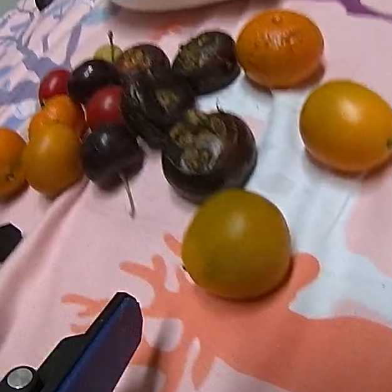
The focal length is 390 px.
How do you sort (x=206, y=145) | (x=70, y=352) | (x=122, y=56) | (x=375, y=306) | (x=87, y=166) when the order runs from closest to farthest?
(x=70, y=352) < (x=375, y=306) < (x=206, y=145) < (x=87, y=166) < (x=122, y=56)

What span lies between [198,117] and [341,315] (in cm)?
9.5

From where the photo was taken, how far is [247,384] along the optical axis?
4.48 inches

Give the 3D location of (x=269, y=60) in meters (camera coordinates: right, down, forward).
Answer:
(0.034, -0.065, 0.176)

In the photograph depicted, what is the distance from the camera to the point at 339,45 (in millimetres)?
199

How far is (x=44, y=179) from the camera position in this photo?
19.1cm

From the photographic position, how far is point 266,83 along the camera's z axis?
0.615 ft

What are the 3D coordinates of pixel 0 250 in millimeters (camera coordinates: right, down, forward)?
(-106, 28, 184)

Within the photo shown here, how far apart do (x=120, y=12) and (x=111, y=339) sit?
32.0 cm

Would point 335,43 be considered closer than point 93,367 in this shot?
No

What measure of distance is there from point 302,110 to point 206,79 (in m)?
0.073

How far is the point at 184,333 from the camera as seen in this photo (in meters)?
0.134

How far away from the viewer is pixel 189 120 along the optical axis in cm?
16.1

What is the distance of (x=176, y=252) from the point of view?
6.22 inches

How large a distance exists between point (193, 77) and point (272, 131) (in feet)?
0.188

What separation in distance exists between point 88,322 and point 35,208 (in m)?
0.086

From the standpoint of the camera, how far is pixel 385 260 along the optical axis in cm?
12.0

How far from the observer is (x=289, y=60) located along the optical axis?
0.568 ft

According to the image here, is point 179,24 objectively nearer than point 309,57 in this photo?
No

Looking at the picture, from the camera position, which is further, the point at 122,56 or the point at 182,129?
the point at 122,56

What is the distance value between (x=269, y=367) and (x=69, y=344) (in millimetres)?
63

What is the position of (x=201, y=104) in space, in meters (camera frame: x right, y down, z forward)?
(0.002, -0.049, 0.207)

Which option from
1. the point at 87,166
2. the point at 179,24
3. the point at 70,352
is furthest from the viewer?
the point at 179,24
